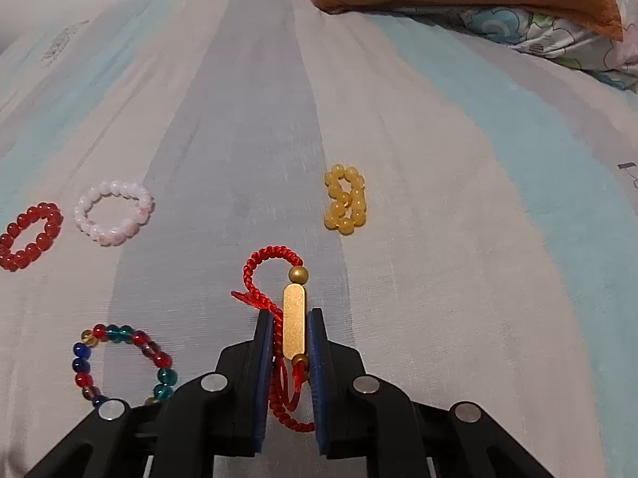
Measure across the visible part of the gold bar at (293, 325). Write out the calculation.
Physical size ≈ 2.8 cm
Endpoints: (293, 356), (294, 283)
Size in pixels = √((294 - 293)² + (356 - 283)²) = 73 px
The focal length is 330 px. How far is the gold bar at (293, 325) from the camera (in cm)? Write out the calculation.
Depth = focal length × physical size / size in pixels = 330 × 2.8 / 73 = 12.7 cm
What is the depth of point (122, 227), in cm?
21.5
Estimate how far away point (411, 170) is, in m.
0.241
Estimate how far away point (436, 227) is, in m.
0.206
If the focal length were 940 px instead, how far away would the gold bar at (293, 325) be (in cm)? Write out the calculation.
Depth = focal length × physical size / size in pixels = 940 × 2.8 / 73 = 36.1 cm
